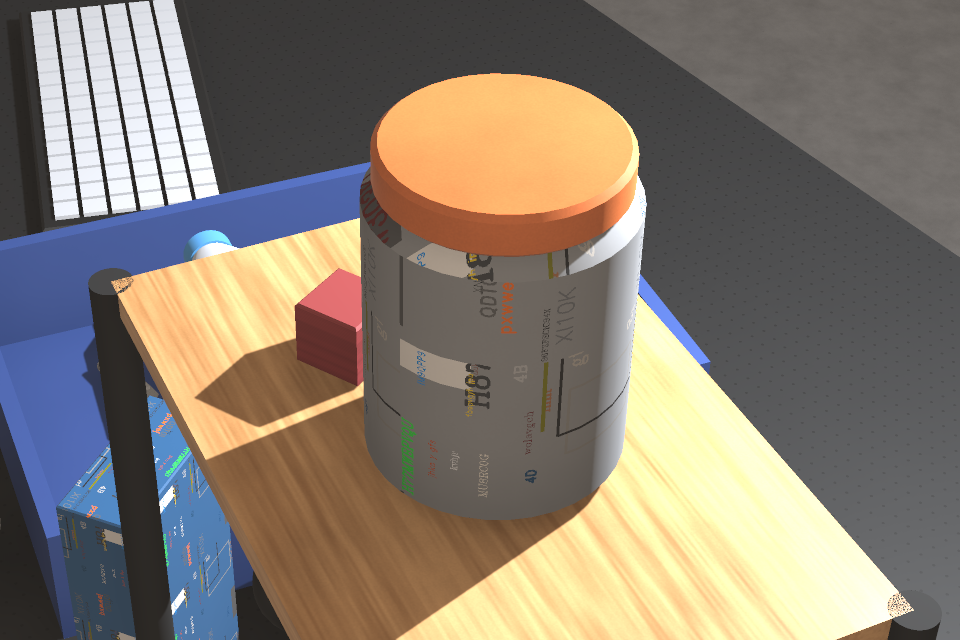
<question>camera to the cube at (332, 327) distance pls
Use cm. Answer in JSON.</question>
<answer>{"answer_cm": 65}</answer>
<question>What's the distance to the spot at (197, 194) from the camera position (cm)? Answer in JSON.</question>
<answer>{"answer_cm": 129}</answer>
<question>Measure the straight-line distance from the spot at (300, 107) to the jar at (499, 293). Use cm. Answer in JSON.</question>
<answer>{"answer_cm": 89}</answer>
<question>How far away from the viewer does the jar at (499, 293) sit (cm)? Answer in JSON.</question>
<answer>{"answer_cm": 55}</answer>
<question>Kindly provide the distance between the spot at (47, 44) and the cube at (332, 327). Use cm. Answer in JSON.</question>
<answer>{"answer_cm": 87}</answer>
